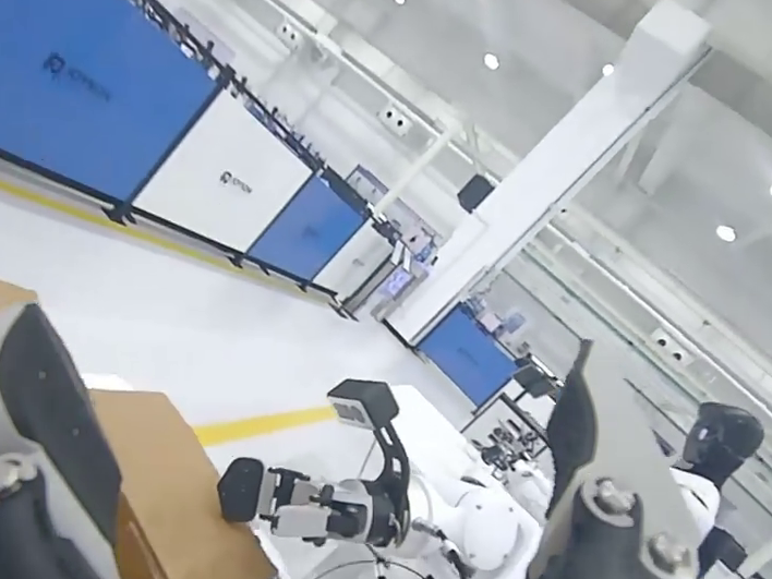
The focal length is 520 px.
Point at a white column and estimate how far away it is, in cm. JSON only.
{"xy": [587, 123], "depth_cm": 648.5}
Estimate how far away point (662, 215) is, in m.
7.20
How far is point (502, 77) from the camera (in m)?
7.18
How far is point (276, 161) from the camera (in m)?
3.99
